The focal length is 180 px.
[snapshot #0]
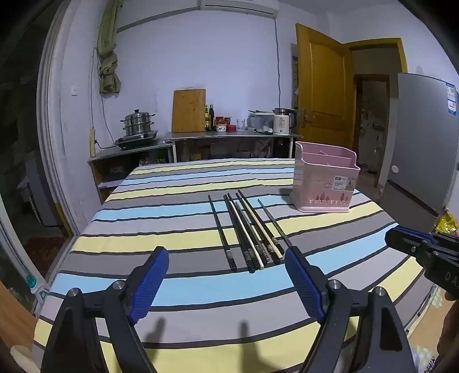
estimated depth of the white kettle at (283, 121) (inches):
52.0
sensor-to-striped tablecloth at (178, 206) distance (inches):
15.2
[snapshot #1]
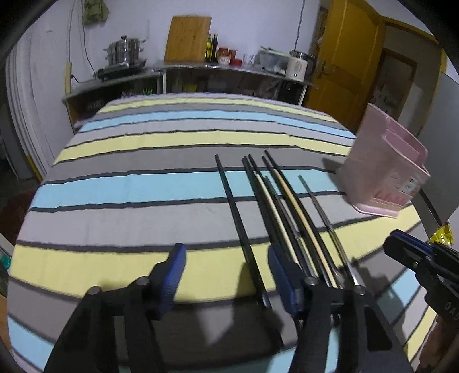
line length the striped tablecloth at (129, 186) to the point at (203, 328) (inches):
6.5
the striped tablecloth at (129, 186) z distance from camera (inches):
7.1
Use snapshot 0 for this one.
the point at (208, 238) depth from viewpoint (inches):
11.5
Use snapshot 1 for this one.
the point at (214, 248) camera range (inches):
5.9
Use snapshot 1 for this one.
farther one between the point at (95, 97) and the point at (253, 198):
point at (95, 97)
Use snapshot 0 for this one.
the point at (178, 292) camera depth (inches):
7.8
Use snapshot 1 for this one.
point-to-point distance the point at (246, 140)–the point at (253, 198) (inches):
4.9
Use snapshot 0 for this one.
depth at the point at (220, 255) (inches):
10.2
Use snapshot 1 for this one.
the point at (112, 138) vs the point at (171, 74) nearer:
point at (112, 138)
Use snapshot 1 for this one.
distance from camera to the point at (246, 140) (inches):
10.7
